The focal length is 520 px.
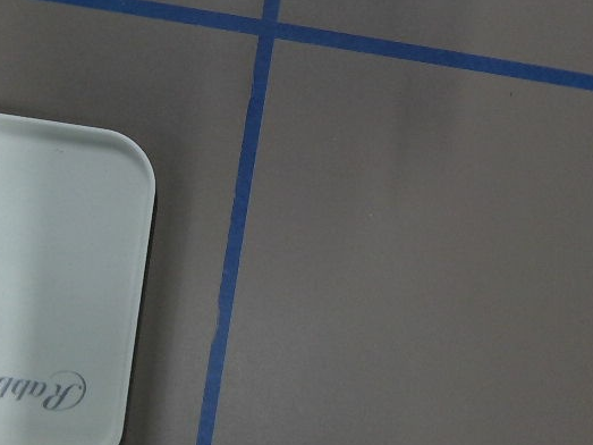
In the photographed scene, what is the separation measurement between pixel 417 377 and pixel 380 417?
3.7cm

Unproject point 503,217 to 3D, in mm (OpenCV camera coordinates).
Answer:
(138, -3, 355)

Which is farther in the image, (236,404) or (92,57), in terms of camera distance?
(236,404)

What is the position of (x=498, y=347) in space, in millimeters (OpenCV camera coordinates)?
(137, 85, 363)

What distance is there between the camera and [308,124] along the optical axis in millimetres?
340

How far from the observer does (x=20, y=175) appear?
32.7 cm

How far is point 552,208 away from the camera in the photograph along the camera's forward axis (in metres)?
0.357

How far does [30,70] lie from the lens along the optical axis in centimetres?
32.5

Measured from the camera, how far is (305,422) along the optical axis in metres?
0.358

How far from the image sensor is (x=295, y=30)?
33.4 centimetres

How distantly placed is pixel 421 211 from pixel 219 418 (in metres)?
0.193

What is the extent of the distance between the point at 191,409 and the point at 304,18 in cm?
26.8

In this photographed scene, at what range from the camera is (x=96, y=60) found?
327 mm

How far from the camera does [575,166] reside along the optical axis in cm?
35.5

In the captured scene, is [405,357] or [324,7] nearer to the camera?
[324,7]

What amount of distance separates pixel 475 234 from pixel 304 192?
0.118 metres

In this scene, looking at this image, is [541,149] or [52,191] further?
[541,149]

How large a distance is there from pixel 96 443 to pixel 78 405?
2.8cm

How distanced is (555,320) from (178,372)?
0.843 ft

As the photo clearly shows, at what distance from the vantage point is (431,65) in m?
0.342

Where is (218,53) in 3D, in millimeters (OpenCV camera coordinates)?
(-50, -108, 332)
